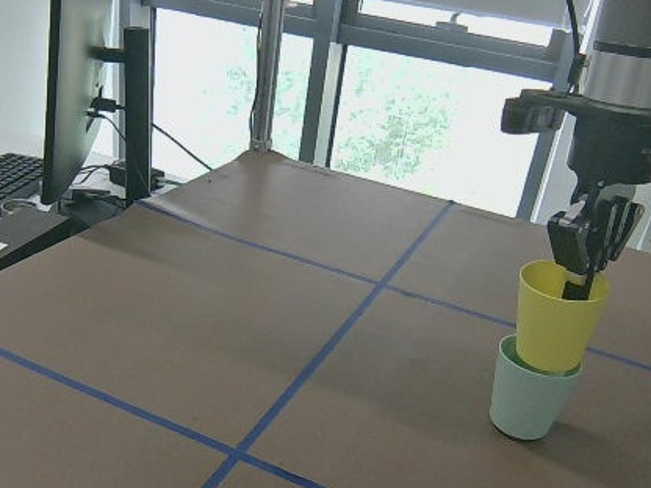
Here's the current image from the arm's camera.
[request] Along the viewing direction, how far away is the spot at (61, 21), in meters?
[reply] Roughly 0.885m.
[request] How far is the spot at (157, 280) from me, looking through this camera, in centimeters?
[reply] Roughly 89.7cm.
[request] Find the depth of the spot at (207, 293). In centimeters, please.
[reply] Roughly 88.7cm.
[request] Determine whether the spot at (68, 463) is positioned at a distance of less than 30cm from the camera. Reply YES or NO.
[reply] NO.
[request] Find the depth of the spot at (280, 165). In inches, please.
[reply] Roughly 53.6in.
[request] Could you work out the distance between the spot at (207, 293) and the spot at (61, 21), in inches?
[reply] Roughly 14.8in.
